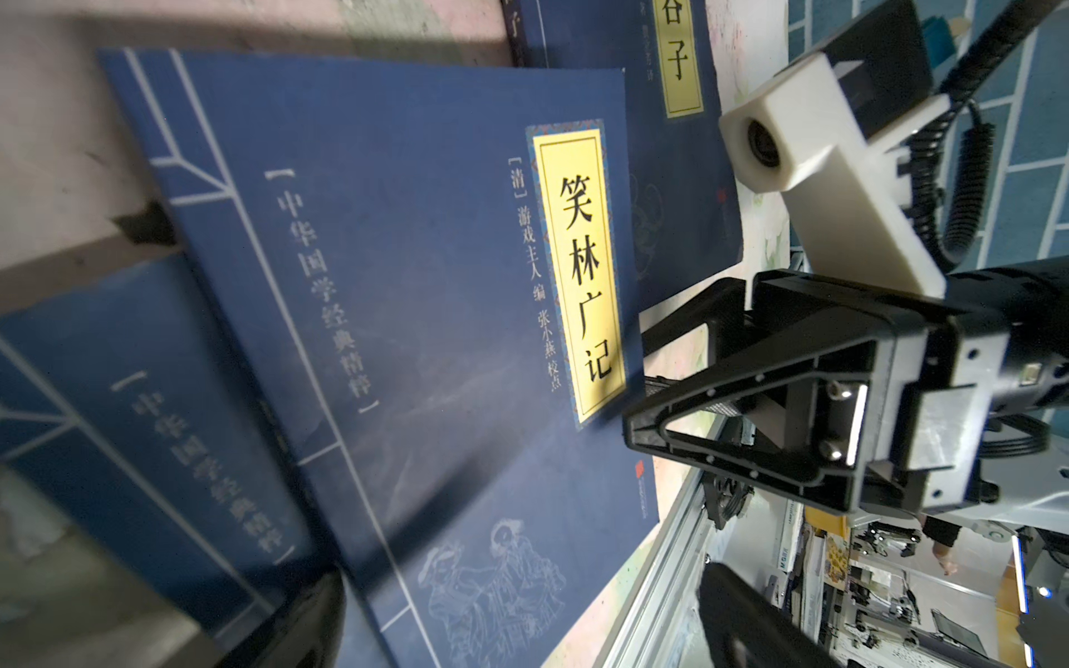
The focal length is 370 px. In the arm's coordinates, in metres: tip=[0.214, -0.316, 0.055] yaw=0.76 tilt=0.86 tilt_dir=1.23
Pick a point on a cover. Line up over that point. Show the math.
Cover: at (402, 214)
Spot straight below the gripper: (465, 532)
Offset right in the image ≈ -0.018 m
Offset up in the image ≈ 0.082 m
Image right, in the arm's axes = (cos(yaw), sin(yaw)) = (cos(0.76), sin(0.76)) = (0.725, 0.689)
Image up, in the arm's axes = (-sin(yaw), cos(yaw)) = (-0.689, 0.725)
Move = offset right × image right + offset up × image up = -0.018 × (0.725, 0.689) + 0.082 × (-0.689, 0.725) = (-0.070, 0.047) m
Target = tip + move = (0.214, -0.316) + (-0.070, 0.047) = (0.144, -0.269) m
Length of the move = √((-0.070)² + 0.047²) = 0.084 m
Lined up already (within 0.02 m)? 0.084 ≥ 0.02, so no
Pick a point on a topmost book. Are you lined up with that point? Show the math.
Topmost book: at (647, 38)
Spot straight below the gripper: (465, 532)
Offset right in the image ≈ 0.099 m
Offset up in the image ≈ 0.169 m
Image right, in the arm's axes = (cos(yaw), sin(yaw)) = (cos(0.76), sin(0.76)) = (0.725, 0.689)
Image up, in the arm's axes = (-sin(yaw), cos(yaw)) = (-0.689, 0.725)
Move = offset right × image right + offset up × image up = 0.099 × (0.725, 0.689) + 0.169 × (-0.689, 0.725) = (-0.045, 0.191) m
Target = tip + move = (0.214, -0.316) + (-0.045, 0.191) = (0.169, -0.125) m
Length of the move = √((-0.045)² + 0.191²) = 0.196 m
Lined up (within 0.02 m)? 0.196 ≥ 0.02, so no
